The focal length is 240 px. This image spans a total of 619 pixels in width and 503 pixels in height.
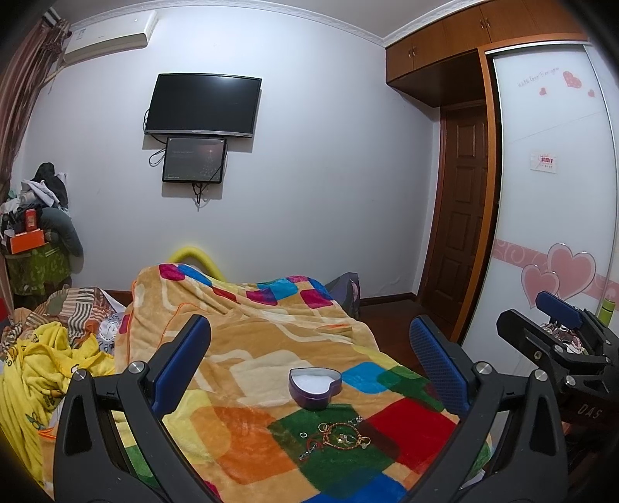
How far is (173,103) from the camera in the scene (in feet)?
3.608

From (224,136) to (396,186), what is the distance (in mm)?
1447

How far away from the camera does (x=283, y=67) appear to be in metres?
1.345

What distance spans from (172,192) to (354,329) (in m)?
1.335

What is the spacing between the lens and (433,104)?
1.805 metres

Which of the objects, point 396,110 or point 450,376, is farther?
point 396,110

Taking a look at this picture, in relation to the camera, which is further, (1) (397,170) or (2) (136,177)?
(1) (397,170)

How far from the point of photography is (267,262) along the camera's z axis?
1.680 m

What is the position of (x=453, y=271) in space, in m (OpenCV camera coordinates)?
(1.278, 0.190, 1.844)

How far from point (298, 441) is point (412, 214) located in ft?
7.073

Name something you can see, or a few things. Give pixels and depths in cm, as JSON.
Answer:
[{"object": "wooden door", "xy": [460, 232], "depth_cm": 176.9}, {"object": "colourful blanket", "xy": [252, 348], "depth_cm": 48.3}, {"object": "open purple heart-shaped box", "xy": [315, 387], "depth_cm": 36.3}]

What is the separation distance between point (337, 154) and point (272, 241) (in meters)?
0.804

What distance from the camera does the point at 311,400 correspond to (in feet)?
1.109

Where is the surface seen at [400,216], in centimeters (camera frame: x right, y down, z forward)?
(82.3, -29.8, 203.1)

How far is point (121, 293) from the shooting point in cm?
80.2

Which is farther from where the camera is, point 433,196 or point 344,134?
point 433,196

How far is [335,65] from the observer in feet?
4.810

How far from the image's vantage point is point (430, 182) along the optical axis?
207.9 centimetres
